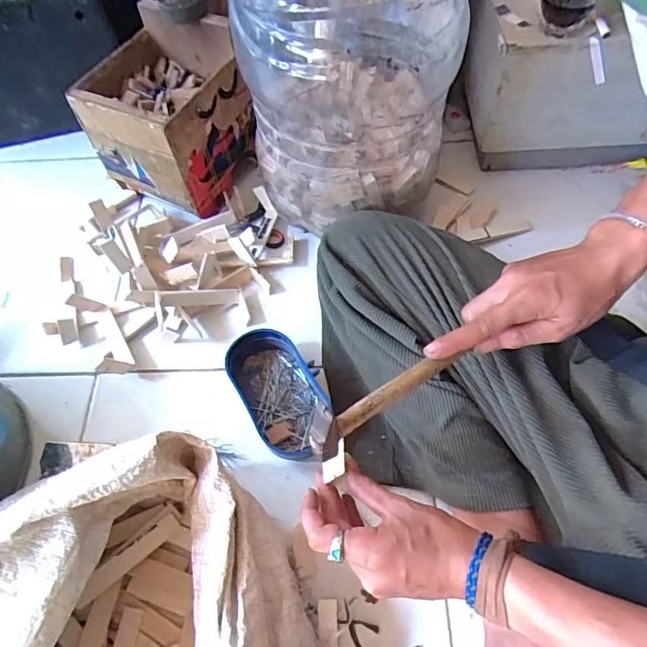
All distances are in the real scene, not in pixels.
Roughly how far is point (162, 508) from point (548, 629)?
347mm

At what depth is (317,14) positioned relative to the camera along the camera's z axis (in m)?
0.392

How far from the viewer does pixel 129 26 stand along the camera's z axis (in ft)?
2.394

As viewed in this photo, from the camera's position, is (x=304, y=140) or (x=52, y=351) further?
(x=52, y=351)

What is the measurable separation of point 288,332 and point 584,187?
50.2cm

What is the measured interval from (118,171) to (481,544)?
631mm

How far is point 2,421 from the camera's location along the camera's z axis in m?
0.510

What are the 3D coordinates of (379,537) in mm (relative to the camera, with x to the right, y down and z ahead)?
(42, 159, 344)

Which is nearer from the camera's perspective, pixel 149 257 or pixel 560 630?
pixel 560 630

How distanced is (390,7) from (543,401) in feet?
1.629

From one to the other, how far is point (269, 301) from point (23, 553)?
0.369 meters

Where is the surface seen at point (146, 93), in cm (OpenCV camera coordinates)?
(-23.7, -30.8, 61.9)

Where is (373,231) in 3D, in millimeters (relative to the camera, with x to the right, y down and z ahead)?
(54, -99, 497)

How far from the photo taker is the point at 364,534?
13.60 inches

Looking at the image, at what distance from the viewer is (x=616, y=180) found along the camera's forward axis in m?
0.693

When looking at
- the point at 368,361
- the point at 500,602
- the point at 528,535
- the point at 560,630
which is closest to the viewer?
the point at 560,630

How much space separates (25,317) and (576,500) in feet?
2.224

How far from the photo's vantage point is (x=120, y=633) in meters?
0.427

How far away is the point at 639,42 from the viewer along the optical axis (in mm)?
521

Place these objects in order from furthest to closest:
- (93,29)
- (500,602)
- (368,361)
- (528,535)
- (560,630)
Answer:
(93,29) → (368,361) → (528,535) → (500,602) → (560,630)

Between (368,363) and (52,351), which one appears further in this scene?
(52,351)

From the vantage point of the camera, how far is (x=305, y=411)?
1.753 ft

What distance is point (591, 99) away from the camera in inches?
23.57
